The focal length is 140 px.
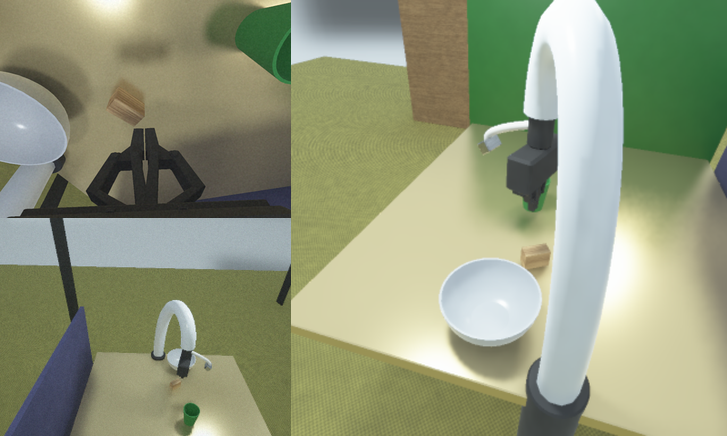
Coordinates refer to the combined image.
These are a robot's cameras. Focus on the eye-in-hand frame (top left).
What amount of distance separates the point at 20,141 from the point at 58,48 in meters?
0.186

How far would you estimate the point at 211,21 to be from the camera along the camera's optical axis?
0.567 ft

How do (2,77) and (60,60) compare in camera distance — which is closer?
(2,77)

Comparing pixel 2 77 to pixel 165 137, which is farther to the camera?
pixel 165 137

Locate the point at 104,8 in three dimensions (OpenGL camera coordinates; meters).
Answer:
(-0.049, 0.118, -0.163)

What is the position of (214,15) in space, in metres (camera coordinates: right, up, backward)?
(0.085, 0.114, -0.170)

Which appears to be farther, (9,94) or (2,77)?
(9,94)

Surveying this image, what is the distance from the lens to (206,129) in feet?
0.934

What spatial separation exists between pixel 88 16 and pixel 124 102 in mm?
114

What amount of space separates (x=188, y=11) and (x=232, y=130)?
0.784 feet

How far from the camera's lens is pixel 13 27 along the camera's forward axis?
0.171 meters

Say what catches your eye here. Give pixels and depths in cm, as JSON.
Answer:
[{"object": "bowl", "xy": [30, 122], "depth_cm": 25.5}, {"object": "block", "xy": [126, 106], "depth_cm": 20.1}, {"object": "cup", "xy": [268, 39], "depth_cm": 12.5}]

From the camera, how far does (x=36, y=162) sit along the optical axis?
0.233 metres

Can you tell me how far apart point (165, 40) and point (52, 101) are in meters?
0.170

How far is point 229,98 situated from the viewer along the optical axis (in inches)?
9.50

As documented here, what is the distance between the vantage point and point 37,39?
180 mm

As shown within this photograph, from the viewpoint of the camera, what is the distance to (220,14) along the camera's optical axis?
16.9 cm

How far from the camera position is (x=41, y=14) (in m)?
0.164
